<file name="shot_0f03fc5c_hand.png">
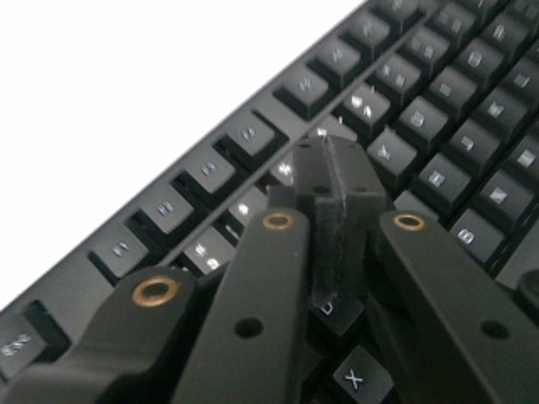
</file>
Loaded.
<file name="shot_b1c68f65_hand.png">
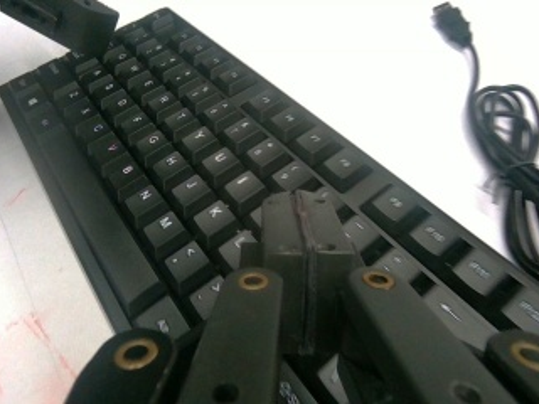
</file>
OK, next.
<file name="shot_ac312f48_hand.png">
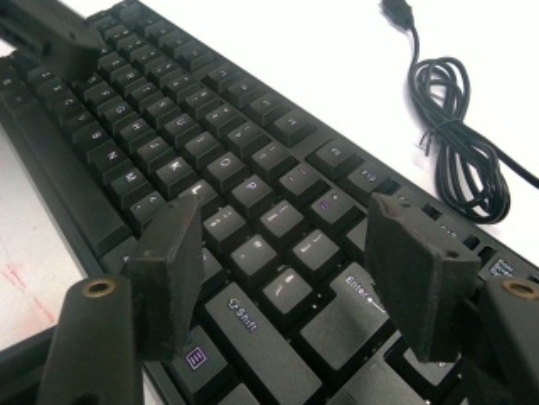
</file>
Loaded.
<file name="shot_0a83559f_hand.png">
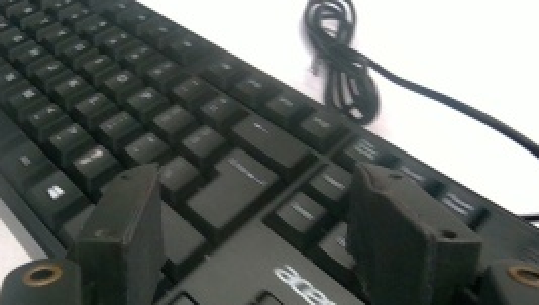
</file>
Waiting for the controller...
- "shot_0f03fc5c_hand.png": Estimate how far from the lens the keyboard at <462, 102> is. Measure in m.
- ~0.128 meters.
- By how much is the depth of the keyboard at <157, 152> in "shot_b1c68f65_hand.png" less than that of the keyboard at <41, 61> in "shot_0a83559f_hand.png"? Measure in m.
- 0.037 meters.
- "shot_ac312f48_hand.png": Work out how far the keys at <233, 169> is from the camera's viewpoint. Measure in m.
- ~0.163 meters.
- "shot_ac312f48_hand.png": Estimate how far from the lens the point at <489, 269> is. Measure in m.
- ~0.131 meters.
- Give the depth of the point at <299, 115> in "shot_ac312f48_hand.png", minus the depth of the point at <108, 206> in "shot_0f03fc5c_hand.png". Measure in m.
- 0.036 meters.
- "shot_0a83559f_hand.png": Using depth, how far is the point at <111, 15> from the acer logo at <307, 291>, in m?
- ~0.191 meters.
